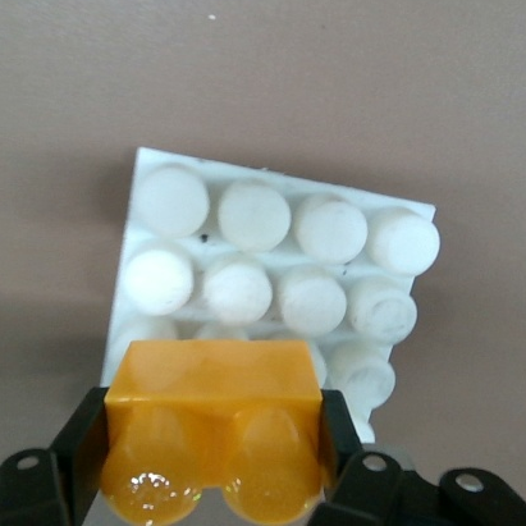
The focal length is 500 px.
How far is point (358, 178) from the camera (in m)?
0.212
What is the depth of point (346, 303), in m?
0.204
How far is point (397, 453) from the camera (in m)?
0.244
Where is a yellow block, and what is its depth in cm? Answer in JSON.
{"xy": [213, 429], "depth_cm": 13.9}
